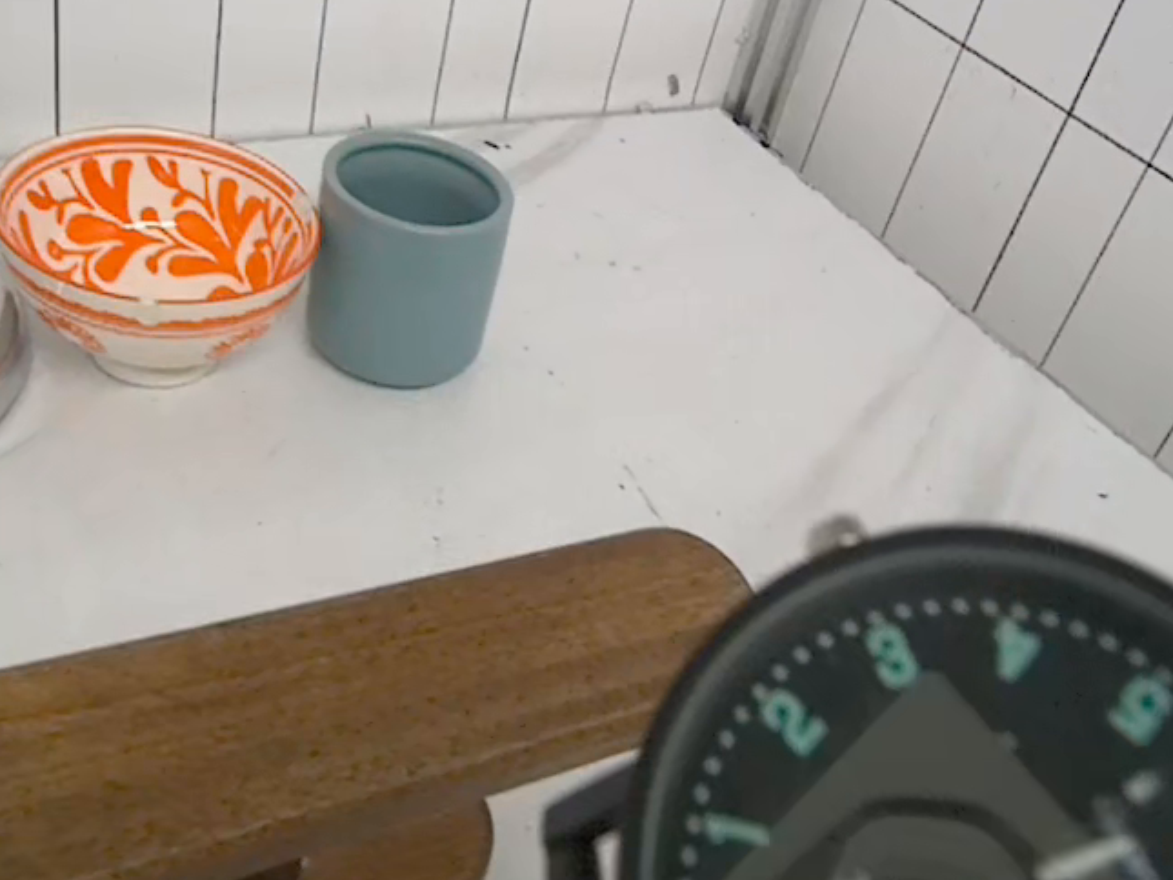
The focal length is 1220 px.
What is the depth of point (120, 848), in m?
0.23
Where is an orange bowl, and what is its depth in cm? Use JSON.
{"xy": [157, 233], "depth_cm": 48.6}
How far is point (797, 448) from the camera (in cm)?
51.8
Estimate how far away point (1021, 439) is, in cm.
56.9
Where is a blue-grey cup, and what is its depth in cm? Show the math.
Location: (362, 279)
Endpoints: (378, 384), (428, 135)
Size in the image = √((428 − 378)² + (384 − 135)²) = 254 px
Real size ≈ 10.1 cm
Depth = focal length × real size ÷ size in the image = 1220 × 10.1 ÷ 254 = 48.5 cm
